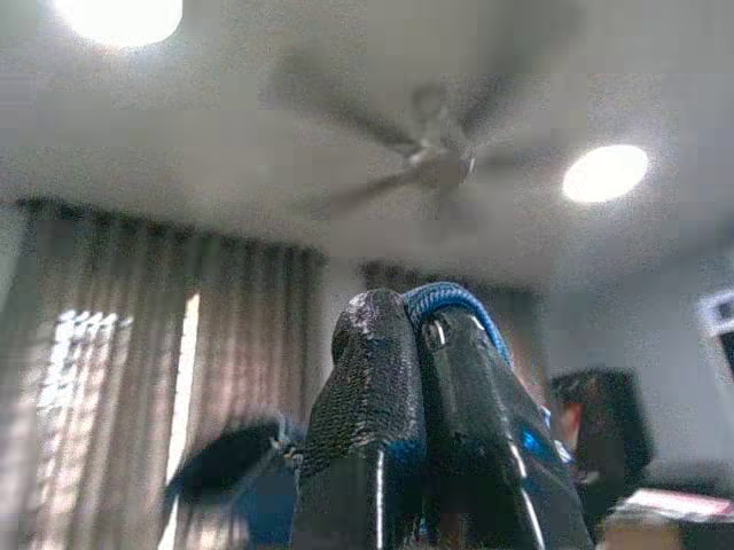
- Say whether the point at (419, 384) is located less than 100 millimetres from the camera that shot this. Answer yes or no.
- yes
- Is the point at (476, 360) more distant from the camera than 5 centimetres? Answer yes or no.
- yes
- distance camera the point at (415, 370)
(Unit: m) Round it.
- 0.07 metres
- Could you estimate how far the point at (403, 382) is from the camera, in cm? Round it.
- 7 centimetres
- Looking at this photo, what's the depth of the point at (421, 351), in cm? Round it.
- 8 centimetres
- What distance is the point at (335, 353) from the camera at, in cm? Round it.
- 8 centimetres
